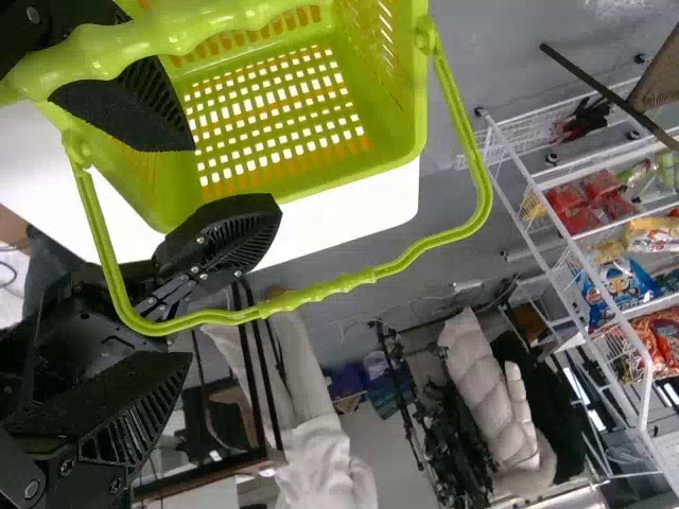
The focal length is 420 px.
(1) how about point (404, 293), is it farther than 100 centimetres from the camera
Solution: yes
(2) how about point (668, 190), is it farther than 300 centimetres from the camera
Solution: no
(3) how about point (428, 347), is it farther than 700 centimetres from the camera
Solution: no
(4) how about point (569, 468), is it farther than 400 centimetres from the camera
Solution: no
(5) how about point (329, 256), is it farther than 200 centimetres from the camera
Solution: yes
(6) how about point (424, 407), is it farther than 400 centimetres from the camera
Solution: no
